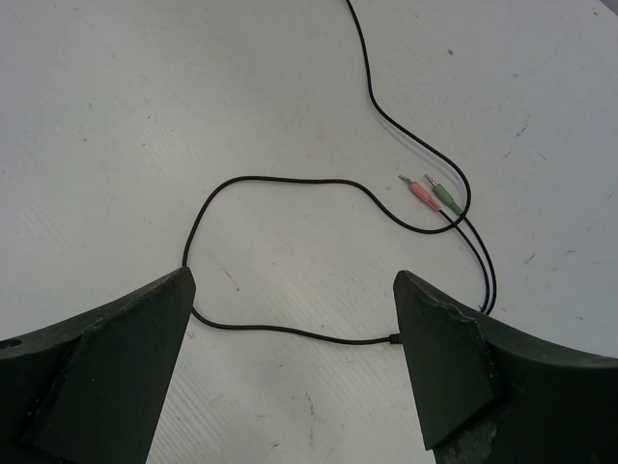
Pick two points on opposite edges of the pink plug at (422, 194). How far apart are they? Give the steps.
Actual size ≈ 4.3 cm
Edge pixels: (404, 176), (438, 210)
Apparent size = sqrt((438 - 404)^2 + (210 - 176)^2) = 48 px
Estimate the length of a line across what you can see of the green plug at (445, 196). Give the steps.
Actual size ≈ 4.4 cm
Edge pixels: (426, 177), (461, 212)
Apparent size = sqrt((461 - 426)^2 + (212 - 177)^2) = 49 px
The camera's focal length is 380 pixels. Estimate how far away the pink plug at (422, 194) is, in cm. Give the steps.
Depth = focal length * actual size / apparent size = 380 * 4.3 / 48 = 34.0 cm
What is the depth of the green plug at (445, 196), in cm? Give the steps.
Depth = focal length * actual size / apparent size = 380 * 4.4 / 49 = 34.1 cm
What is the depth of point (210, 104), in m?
0.345
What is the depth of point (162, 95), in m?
0.342
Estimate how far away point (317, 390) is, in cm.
28.2
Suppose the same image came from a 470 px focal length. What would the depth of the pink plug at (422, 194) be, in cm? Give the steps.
Depth = focal length * actual size / apparent size = 470 * 4.3 / 48 = 42.1 cm
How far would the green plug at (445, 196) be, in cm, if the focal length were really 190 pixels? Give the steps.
Depth = focal length * actual size / apparent size = 190 * 4.4 / 49 = 17.1 cm
